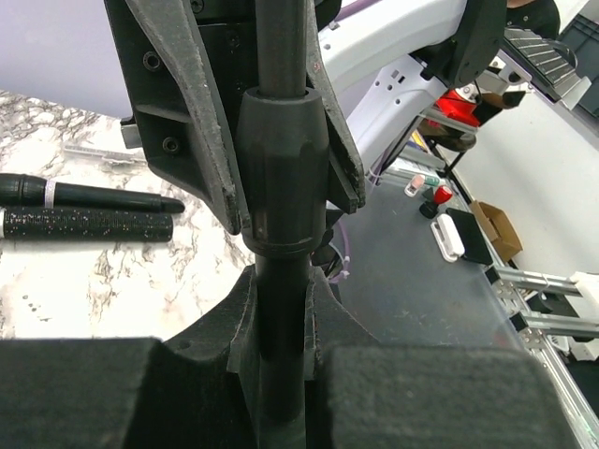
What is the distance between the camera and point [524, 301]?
77.4 centimetres
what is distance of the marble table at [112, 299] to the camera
43.5 centimetres
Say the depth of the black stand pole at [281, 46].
7.9 centimetres
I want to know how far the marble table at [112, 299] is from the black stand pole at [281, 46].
43.8 centimetres
